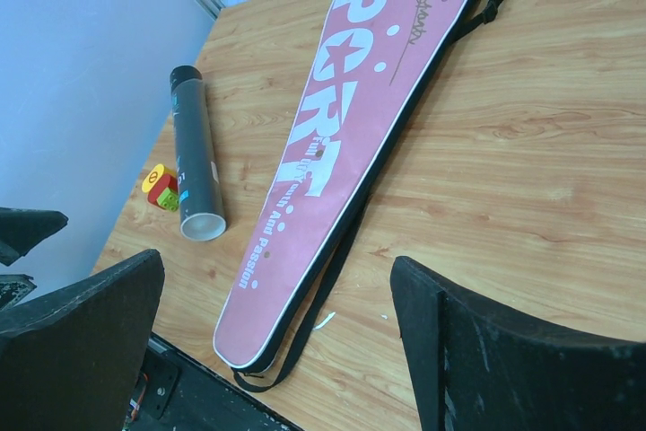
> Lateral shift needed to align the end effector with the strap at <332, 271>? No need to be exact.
54mm right.
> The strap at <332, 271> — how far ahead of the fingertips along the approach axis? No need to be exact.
Roughly 155mm.
